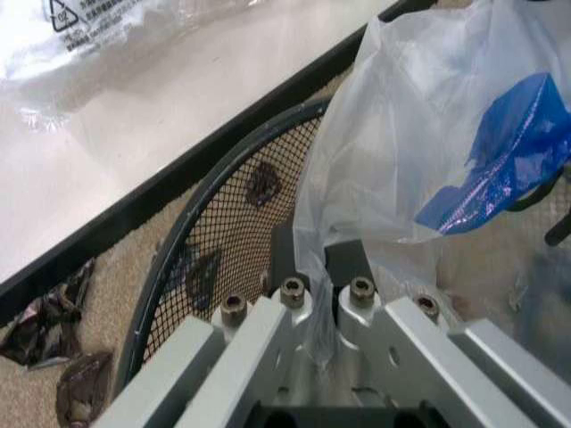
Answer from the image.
Input: I'd like the distance from the camera to the spot at <170, 179>. Measure in mm. Digits only.
Output: 429
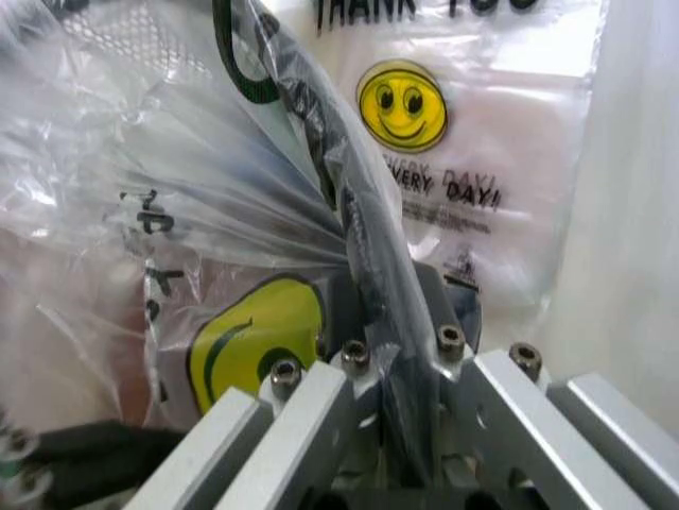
Input: I'd like the distance from the camera to the spot at <631, 324>. Measure in mm. Digits only.
Output: 376
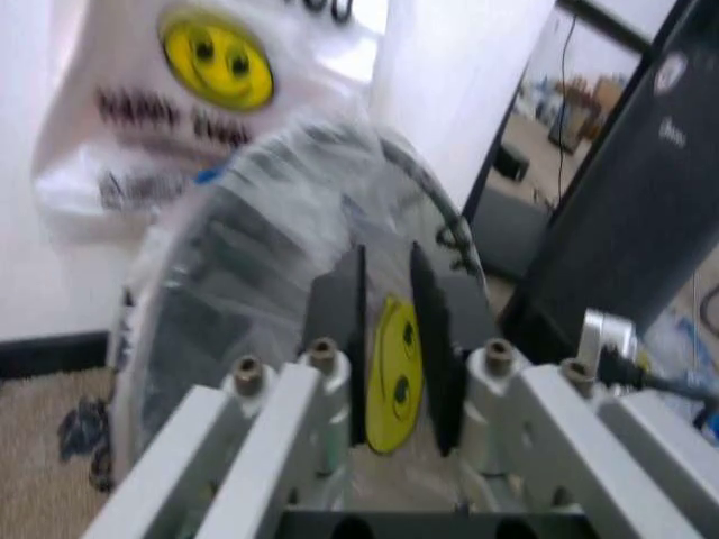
Input: I'd like the distance from the camera to the spot at <89, 211>. Measure in mm. Digits only.
Output: 370
